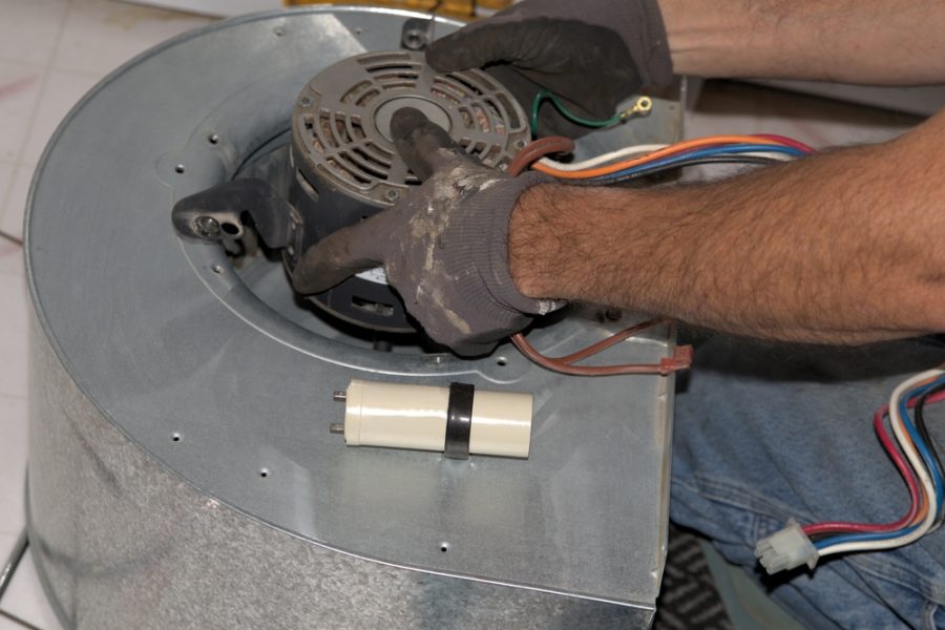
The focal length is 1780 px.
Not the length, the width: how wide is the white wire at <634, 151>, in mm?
3 mm.
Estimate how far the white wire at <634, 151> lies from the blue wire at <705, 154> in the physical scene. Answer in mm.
50 mm.
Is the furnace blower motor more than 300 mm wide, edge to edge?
No.
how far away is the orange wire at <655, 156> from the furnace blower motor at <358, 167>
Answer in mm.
179 mm.
